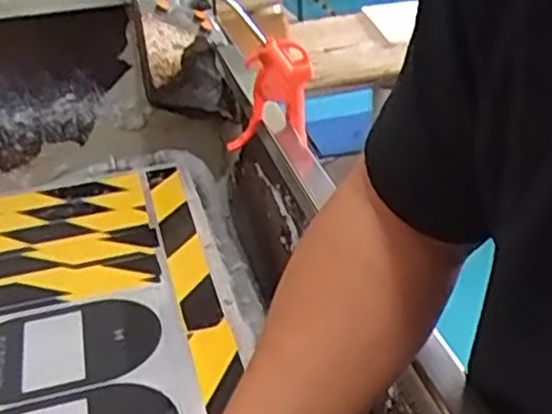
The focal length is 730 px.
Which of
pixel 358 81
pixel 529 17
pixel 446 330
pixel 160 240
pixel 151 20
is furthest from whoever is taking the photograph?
pixel 358 81

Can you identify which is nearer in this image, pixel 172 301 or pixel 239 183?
pixel 172 301

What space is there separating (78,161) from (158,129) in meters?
0.126

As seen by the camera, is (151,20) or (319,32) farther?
(319,32)

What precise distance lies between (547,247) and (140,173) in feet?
2.335

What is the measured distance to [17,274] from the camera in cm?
76.5

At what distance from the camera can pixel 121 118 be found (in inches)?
43.16

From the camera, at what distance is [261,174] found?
2.997ft

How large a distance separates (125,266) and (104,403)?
19.5 cm

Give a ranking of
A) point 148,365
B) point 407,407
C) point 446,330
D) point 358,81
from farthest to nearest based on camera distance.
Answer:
1. point 358,81
2. point 148,365
3. point 407,407
4. point 446,330

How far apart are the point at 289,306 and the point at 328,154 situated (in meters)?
1.694

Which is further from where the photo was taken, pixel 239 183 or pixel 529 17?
pixel 239 183

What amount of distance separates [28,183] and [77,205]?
11.08 inches

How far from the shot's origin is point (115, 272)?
755 millimetres

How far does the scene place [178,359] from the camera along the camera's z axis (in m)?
0.634

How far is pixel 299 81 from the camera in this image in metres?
0.743

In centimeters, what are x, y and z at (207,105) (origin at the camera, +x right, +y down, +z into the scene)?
(-9.7, -14.2, 102.8)

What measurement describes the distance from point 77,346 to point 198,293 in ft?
0.403

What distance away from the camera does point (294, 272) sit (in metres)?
0.447

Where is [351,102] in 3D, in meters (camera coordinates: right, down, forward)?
(0.197, -0.272, 1.897)

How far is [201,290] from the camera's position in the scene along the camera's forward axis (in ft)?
2.348

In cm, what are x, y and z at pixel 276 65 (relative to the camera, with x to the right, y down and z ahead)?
(0.1, -14.1, 72.7)

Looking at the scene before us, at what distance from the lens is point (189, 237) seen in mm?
796
